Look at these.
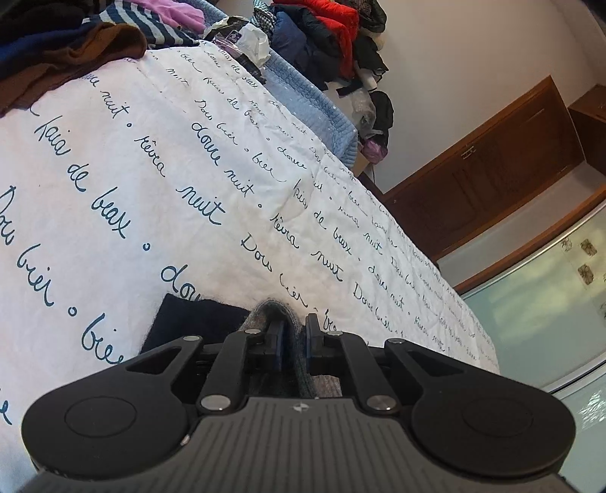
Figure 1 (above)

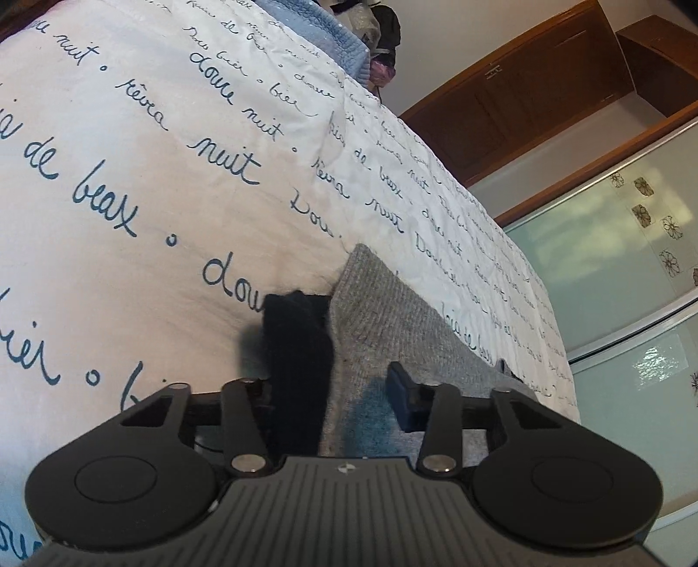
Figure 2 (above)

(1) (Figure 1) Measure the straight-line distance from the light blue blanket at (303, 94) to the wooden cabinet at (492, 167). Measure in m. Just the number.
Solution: 2.08
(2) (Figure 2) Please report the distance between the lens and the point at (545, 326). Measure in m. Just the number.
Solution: 0.64
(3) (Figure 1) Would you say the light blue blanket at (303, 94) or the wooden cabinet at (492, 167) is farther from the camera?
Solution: wooden cabinet
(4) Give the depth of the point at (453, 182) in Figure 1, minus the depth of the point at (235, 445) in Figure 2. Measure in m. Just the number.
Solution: 2.05
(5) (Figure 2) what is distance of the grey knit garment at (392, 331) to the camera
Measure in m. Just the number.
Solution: 0.20
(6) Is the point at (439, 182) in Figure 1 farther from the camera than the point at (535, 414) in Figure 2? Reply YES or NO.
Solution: YES
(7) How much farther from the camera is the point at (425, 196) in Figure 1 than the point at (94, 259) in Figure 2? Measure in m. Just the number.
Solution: 2.16
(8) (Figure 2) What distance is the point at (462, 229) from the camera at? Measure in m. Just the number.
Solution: 0.43
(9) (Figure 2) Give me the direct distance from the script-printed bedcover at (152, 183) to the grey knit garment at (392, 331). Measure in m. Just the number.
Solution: 0.16
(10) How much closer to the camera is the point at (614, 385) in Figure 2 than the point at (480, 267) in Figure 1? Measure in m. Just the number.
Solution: 1.32
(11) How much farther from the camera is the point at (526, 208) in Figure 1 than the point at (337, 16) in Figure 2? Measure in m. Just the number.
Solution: 0.84
